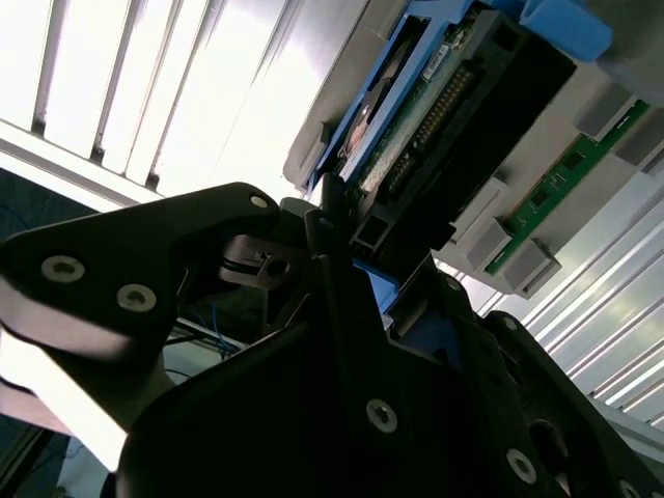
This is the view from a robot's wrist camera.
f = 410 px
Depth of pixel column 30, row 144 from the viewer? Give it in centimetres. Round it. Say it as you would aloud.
twenty-eight centimetres

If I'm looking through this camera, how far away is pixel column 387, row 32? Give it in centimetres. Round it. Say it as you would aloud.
twenty-three centimetres

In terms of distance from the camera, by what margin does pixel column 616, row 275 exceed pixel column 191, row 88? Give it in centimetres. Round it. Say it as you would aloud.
six centimetres

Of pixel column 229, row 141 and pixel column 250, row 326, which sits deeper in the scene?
pixel column 250, row 326

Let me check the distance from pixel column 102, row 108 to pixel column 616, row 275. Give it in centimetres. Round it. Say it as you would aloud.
forty centimetres

